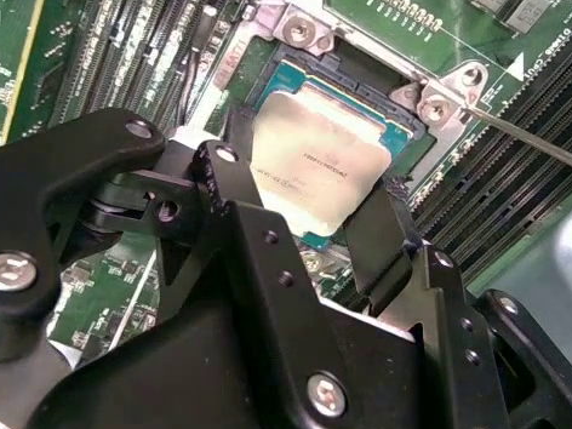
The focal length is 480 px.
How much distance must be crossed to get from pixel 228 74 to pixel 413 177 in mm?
69

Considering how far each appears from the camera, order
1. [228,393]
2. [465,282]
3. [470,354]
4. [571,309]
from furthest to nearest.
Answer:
1. [465,282]
2. [571,309]
3. [470,354]
4. [228,393]

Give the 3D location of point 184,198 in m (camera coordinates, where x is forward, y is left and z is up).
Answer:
(0.104, 0.022, 0.004)

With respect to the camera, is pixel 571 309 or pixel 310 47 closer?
pixel 310 47

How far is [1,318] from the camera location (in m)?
0.056

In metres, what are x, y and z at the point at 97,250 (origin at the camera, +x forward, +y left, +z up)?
(0.100, 0.039, -0.007)

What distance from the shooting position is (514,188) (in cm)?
16.1

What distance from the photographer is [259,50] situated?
0.134 metres

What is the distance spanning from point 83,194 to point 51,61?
2.19 inches

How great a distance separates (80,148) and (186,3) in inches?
2.40

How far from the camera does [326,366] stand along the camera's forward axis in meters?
0.067

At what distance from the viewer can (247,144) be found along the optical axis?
0.123 m

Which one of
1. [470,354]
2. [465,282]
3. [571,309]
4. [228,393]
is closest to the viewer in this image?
[228,393]

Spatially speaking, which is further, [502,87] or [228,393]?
[502,87]

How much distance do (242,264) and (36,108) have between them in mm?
89

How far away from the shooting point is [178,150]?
11.4cm

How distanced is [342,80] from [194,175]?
5.5cm

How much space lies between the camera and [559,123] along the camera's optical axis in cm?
14.4

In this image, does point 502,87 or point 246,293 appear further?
point 502,87

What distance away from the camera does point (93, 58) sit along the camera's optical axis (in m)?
0.136

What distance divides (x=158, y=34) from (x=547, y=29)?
0.108m

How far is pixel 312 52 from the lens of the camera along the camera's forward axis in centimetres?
13.4

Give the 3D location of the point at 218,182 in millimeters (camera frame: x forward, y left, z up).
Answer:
(98, 14, 7)
